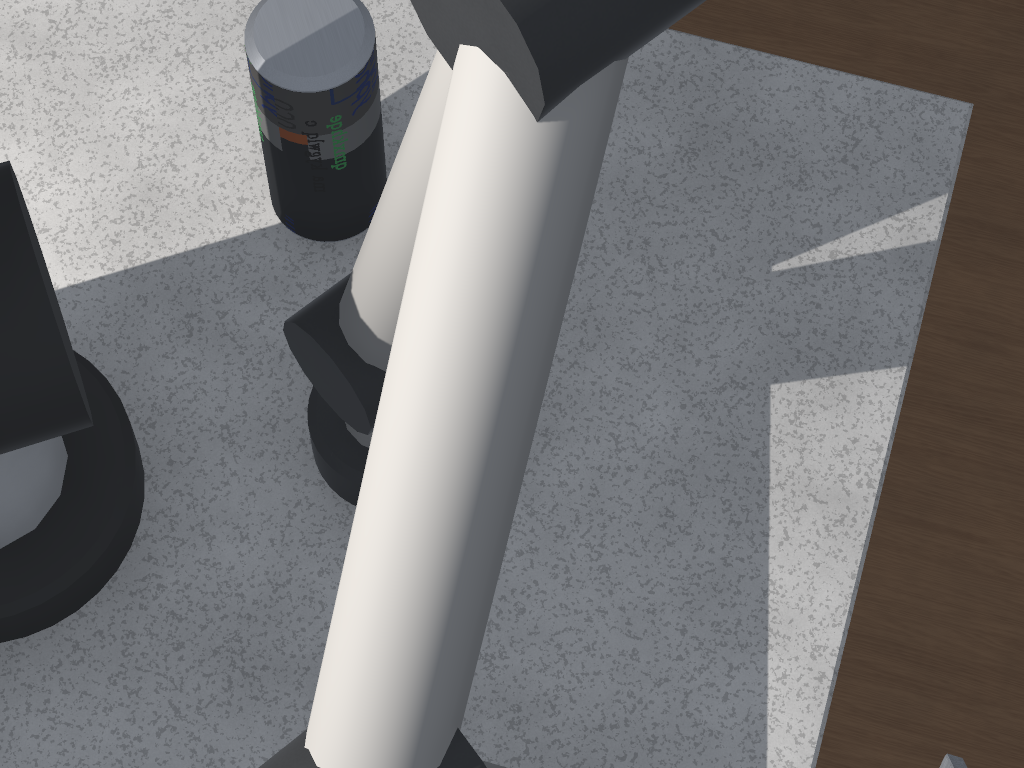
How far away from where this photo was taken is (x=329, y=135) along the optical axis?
3.101 ft

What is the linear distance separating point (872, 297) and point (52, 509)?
1.219 feet

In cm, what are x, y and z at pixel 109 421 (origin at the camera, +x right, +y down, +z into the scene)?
(-16.8, 1.6, 95.5)

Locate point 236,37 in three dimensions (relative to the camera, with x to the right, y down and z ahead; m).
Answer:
(-0.130, -0.164, 1.078)

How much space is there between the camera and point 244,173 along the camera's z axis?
104.7 centimetres

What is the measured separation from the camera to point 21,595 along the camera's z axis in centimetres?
92.2

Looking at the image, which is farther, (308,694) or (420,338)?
(308,694)

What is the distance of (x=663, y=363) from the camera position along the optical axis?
3.306ft

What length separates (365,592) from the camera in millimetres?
606

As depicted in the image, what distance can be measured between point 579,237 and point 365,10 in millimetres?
378

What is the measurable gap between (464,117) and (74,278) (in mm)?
501

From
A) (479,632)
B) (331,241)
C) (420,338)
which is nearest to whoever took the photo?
(420,338)

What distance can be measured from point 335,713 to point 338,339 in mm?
267

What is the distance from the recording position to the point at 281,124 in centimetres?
94.2

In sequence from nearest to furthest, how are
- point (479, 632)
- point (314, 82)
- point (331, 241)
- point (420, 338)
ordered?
point (420, 338), point (479, 632), point (314, 82), point (331, 241)

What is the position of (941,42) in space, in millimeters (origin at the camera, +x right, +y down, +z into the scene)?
(373, -297, 1985)

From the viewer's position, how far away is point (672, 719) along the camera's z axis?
0.939m

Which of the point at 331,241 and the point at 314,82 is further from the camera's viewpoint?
the point at 331,241

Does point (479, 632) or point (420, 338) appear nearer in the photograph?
point (420, 338)

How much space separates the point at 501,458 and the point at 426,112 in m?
0.111

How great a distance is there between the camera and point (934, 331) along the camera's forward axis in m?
1.866

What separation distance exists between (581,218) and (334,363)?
0.304 m

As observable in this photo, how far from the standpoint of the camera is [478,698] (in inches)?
37.08
